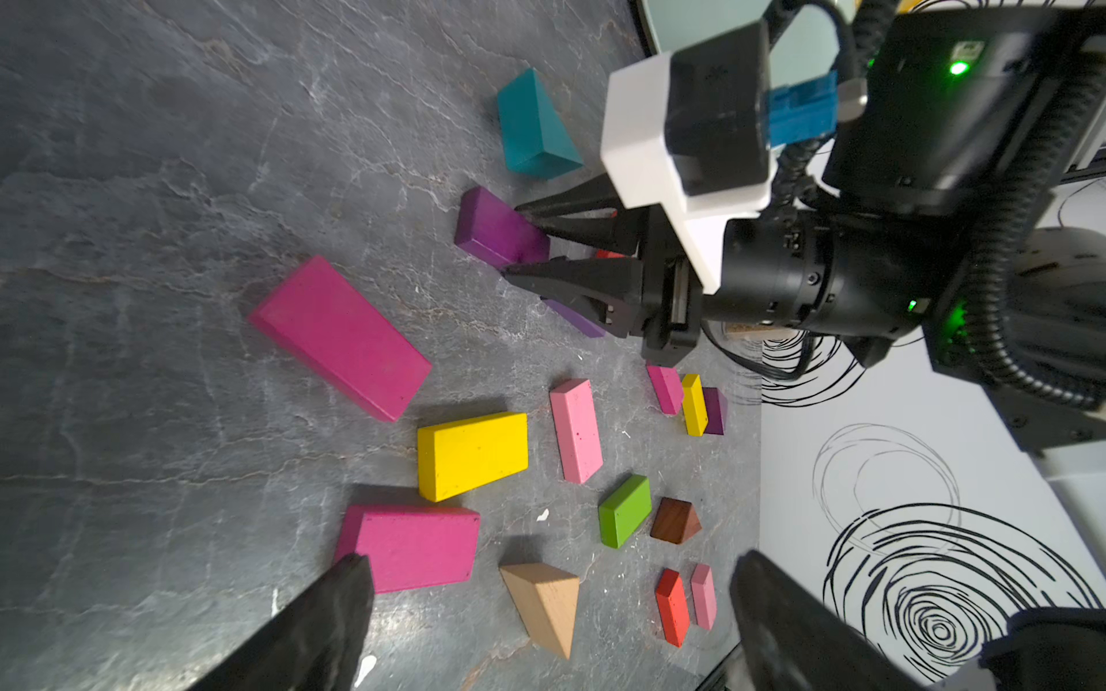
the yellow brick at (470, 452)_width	3.2 centimeters.
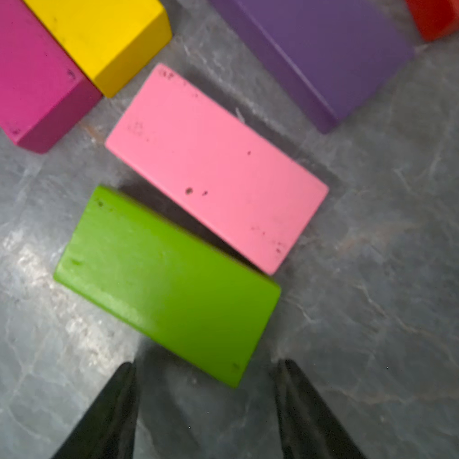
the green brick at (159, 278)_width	3.0 centimeters.
